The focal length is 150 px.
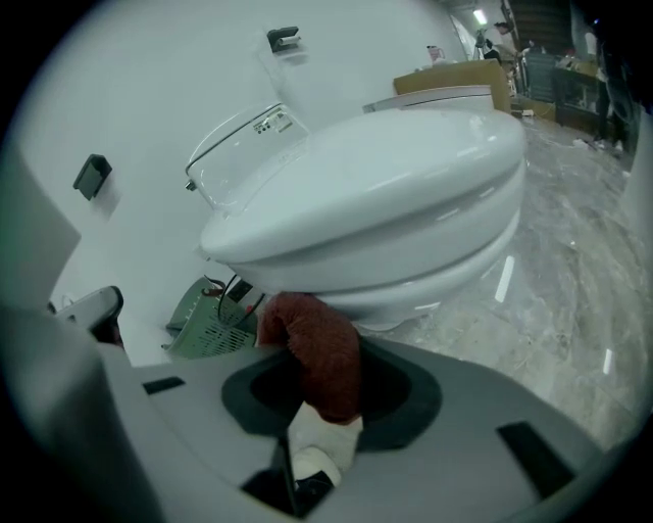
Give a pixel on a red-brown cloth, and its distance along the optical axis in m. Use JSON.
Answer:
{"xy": [317, 352], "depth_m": 0.074}

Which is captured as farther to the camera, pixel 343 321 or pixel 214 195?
pixel 214 195

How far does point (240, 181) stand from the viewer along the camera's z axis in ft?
1.25

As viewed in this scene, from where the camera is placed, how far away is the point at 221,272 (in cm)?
76.1

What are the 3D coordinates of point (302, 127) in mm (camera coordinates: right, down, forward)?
(-99, -437, 402)

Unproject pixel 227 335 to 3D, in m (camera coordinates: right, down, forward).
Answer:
(-0.415, 0.291, 0.497)

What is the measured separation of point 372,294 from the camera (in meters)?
0.09

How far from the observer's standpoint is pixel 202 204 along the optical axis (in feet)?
1.92

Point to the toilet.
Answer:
[388, 205]

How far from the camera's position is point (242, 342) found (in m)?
0.55

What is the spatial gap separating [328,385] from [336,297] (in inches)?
2.03

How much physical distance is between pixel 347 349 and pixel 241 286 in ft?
3.18

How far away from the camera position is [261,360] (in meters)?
0.07

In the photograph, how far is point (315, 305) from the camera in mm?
90

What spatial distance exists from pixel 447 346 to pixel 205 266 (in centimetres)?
107.8

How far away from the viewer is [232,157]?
35.3 centimetres

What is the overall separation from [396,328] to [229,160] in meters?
0.69

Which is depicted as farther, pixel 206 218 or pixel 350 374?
pixel 206 218

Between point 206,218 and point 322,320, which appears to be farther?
point 206,218
